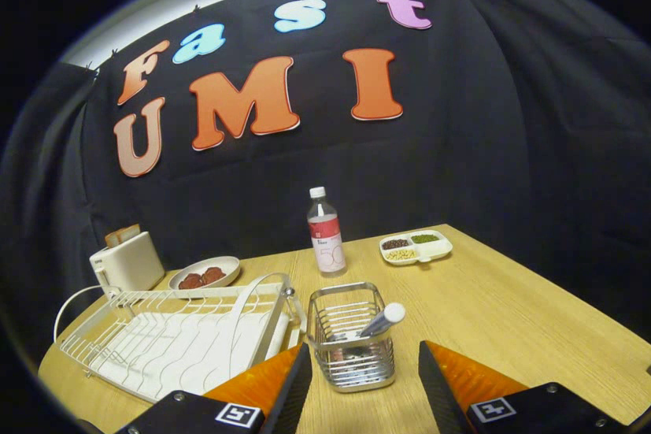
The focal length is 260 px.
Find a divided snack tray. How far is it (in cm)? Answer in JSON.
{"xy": [416, 247], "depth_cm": 52.2}
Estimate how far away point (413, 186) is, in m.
0.729
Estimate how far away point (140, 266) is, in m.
0.466
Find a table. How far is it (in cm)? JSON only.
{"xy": [518, 326], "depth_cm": 26.0}
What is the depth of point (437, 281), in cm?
41.1
